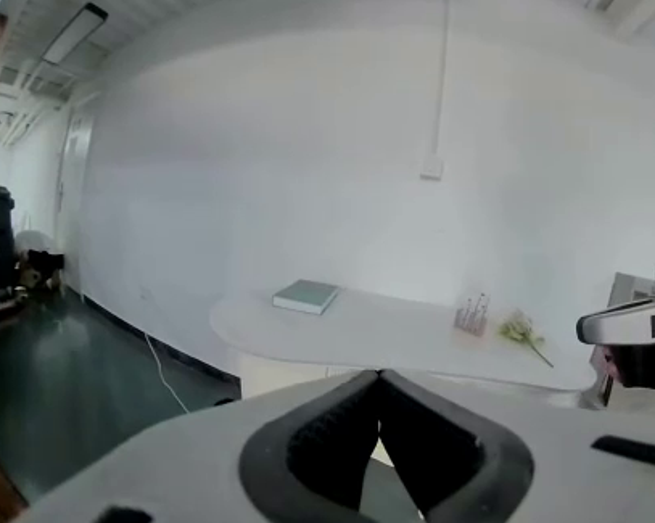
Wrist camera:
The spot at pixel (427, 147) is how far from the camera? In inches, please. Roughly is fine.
Looks like 36in.
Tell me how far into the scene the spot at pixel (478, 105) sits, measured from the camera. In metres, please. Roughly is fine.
The depth is 0.83m.
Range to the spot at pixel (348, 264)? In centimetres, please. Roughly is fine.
Close to 110cm.
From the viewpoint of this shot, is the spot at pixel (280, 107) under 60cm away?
no
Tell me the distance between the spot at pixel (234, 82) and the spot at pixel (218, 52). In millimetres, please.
Somewhere around 352mm.
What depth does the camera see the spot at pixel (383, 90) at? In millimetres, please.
Its depth is about 956mm.
